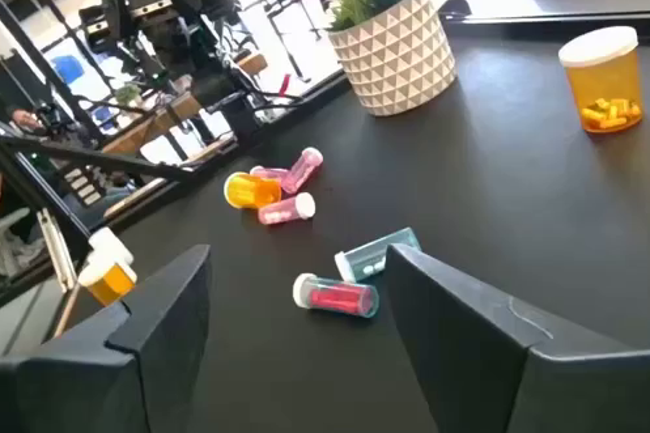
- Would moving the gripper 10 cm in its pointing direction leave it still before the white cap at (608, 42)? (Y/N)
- Y
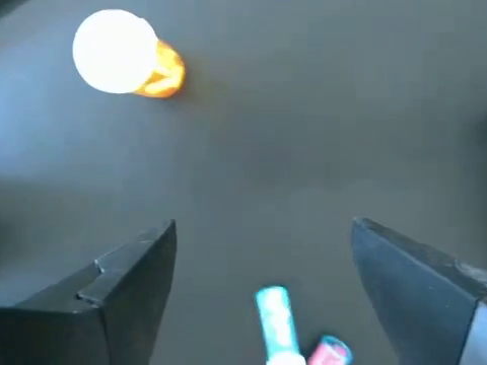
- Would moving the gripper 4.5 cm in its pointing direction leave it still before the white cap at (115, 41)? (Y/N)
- Y
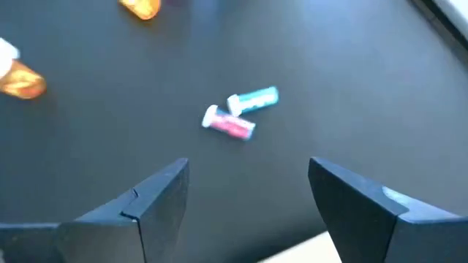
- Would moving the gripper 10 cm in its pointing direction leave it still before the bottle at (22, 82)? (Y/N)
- Y
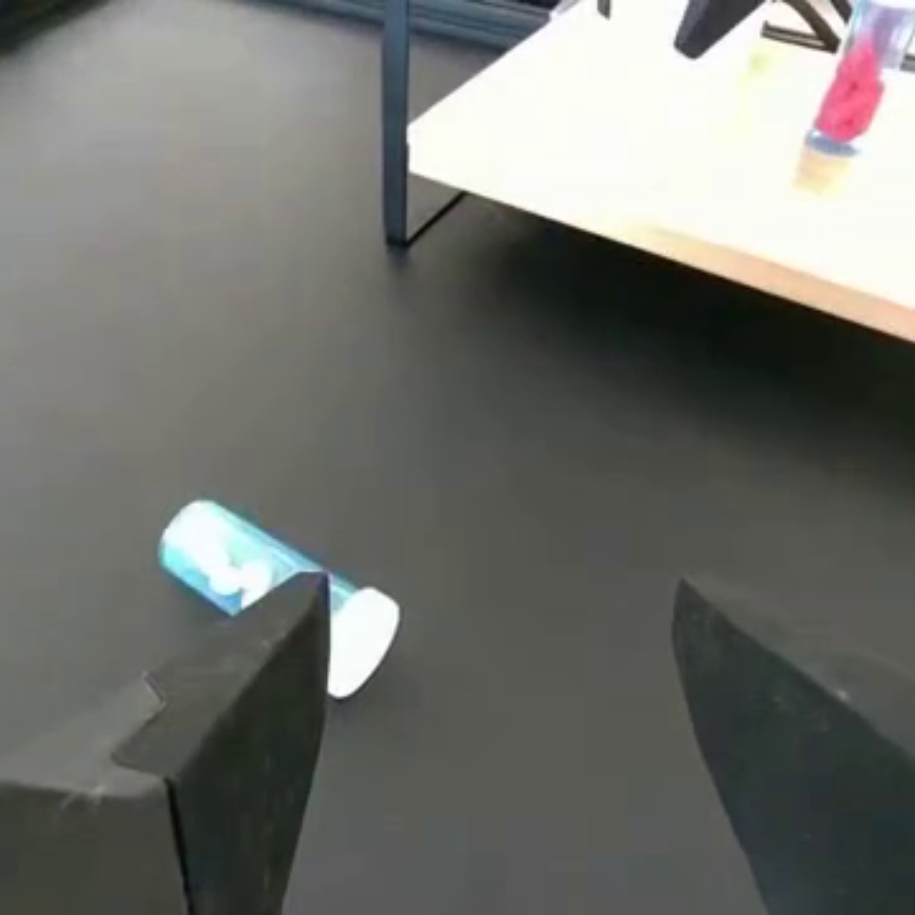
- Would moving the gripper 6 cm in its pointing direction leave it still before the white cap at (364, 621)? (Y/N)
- Y
